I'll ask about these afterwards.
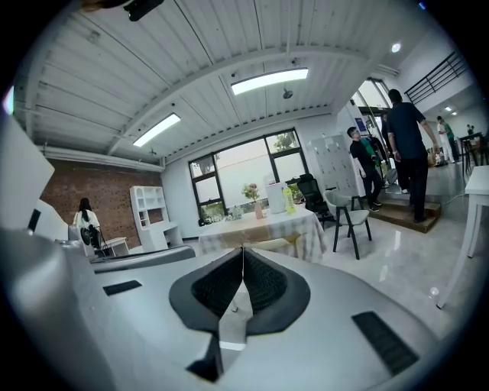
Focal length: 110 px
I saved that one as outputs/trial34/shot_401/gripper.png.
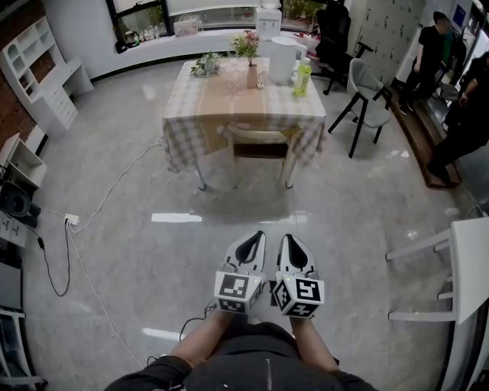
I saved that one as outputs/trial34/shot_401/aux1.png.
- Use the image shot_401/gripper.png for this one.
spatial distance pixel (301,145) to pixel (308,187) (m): 1.34
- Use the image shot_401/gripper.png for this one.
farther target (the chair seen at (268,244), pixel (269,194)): pixel (269,194)
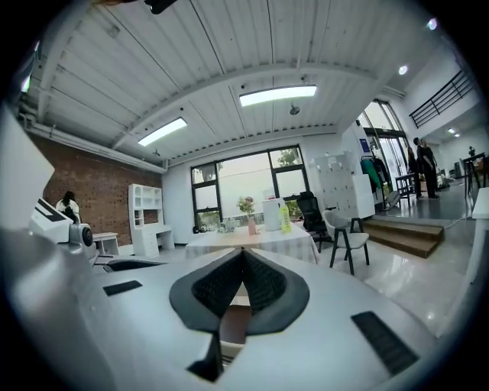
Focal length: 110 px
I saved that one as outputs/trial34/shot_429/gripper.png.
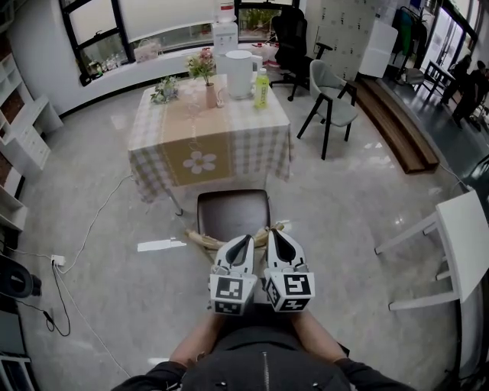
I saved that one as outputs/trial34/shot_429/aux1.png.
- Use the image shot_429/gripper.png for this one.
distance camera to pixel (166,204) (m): 3.39
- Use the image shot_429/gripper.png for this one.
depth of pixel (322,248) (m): 1.80
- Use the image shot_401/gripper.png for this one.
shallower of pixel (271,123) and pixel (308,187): pixel (308,187)
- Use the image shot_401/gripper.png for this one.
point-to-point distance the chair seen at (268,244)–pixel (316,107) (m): 3.85
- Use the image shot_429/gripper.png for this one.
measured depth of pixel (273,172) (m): 3.18
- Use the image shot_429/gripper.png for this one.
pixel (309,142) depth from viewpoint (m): 2.78
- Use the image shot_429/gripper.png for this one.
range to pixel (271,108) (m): 2.05
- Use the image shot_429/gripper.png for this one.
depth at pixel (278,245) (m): 0.60
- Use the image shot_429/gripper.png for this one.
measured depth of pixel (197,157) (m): 3.35
